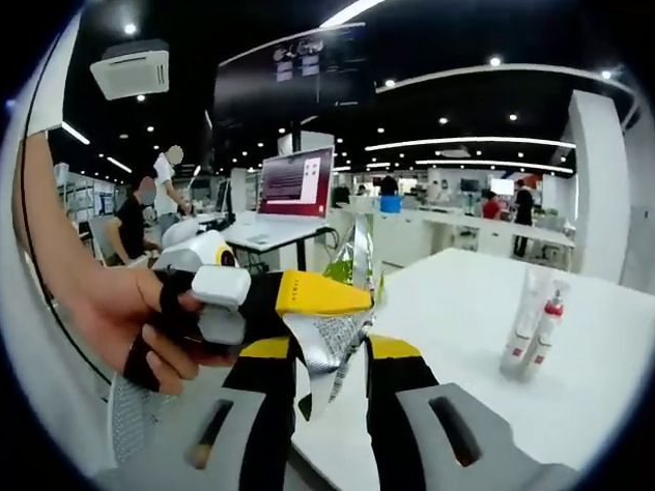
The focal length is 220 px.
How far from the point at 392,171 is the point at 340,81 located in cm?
540.5

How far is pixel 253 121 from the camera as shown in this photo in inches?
24.33

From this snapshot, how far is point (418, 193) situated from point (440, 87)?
10.679 feet

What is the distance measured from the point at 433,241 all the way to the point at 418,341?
2902 millimetres

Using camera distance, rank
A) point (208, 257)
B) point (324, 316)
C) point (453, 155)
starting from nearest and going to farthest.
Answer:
1. point (324, 316)
2. point (208, 257)
3. point (453, 155)

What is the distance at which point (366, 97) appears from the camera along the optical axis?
498 mm

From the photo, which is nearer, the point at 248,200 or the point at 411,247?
the point at 411,247

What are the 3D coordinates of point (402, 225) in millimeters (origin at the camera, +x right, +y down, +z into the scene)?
(1016, -272, 2841)

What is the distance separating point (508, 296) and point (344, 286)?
0.679 meters

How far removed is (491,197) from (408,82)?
2807 mm

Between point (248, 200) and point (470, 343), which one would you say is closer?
point (470, 343)

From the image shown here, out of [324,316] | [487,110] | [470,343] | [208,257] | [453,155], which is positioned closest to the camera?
[324,316]

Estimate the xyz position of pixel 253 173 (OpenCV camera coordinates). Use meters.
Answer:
(-1.928, -1.865, 5.257)

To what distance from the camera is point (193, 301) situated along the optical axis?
111 millimetres

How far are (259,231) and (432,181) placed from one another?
18.862 ft

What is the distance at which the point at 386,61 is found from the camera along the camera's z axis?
192.6 cm

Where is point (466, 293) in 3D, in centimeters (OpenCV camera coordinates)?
(42.0, 14.8, 55.6)

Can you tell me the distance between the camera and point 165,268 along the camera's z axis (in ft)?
0.458

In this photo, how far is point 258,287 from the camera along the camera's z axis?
11.3cm

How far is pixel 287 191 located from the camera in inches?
28.20

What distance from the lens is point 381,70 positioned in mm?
2141

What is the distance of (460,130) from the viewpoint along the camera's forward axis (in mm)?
3672

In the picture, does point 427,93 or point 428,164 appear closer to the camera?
point 427,93
